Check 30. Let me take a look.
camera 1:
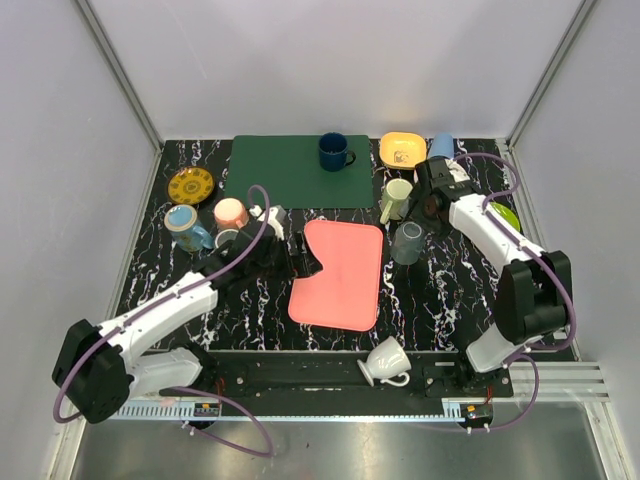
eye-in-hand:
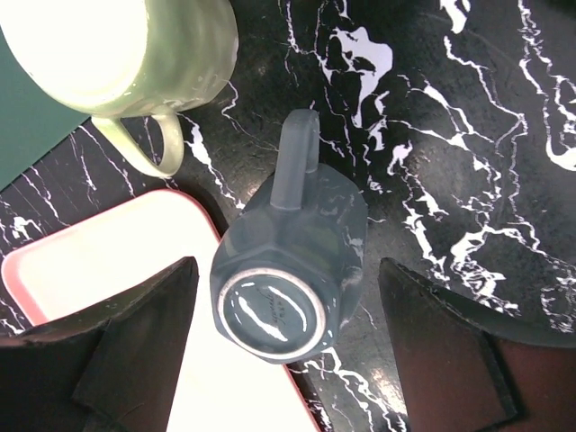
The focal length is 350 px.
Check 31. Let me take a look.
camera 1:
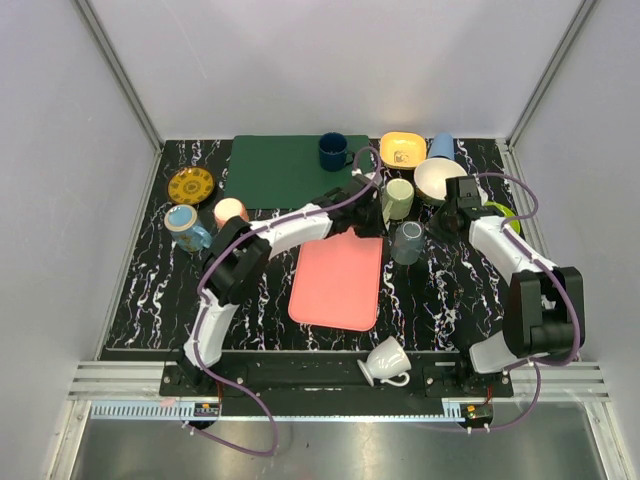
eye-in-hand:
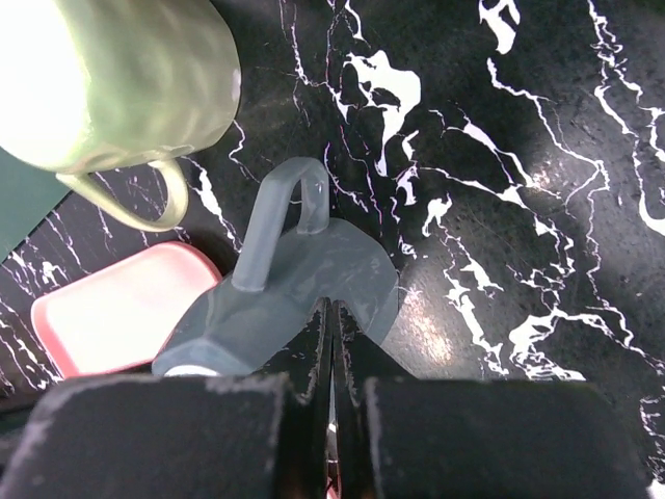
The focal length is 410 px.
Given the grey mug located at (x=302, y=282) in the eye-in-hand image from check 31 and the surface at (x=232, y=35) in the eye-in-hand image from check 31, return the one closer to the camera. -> Should be the grey mug located at (x=302, y=282) in the eye-in-hand image from check 31.
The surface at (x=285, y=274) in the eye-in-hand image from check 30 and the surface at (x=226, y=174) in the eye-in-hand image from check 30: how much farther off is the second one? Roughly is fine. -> I'd say 110 millimeters.
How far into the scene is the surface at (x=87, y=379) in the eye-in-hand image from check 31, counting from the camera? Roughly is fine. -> Its depth is about 35 millimeters.
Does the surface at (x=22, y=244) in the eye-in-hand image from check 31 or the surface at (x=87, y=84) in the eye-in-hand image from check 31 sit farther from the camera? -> The surface at (x=22, y=244) in the eye-in-hand image from check 31, it's more distant.
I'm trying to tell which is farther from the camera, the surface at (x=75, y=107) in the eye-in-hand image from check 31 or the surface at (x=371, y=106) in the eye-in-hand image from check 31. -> Looks like the surface at (x=371, y=106) in the eye-in-hand image from check 31.
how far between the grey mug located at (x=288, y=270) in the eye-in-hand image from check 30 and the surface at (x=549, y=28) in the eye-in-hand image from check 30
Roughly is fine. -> They're about 190 millimeters apart.
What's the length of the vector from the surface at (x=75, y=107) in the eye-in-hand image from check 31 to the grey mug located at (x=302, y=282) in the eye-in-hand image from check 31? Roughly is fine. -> ~105 millimeters
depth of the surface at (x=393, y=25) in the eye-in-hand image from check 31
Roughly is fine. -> Depth: 178 millimeters.
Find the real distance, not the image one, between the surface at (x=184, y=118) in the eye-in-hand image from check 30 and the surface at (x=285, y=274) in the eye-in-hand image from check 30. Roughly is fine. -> roughly 154 millimeters
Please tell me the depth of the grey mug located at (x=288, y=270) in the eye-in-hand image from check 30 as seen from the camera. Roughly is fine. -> The grey mug located at (x=288, y=270) in the eye-in-hand image from check 30 sits about 142 millimeters away.
